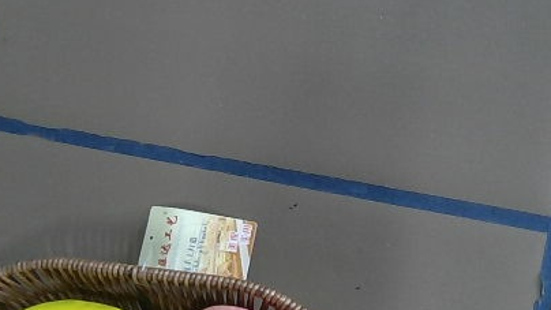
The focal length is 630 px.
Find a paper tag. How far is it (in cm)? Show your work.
Position in the image: (184, 241)
Edges: (145, 234), (252, 249)
Span in the image = √((252 - 145)² + (249 - 234)²) = 108 px
Actual span ≈ 7.1 cm
Depth = focal length × actual span / span in the image = 630 × 7.1 / 108 = 41.4 cm
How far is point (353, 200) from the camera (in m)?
0.395
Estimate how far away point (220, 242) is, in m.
0.400
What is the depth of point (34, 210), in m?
0.426
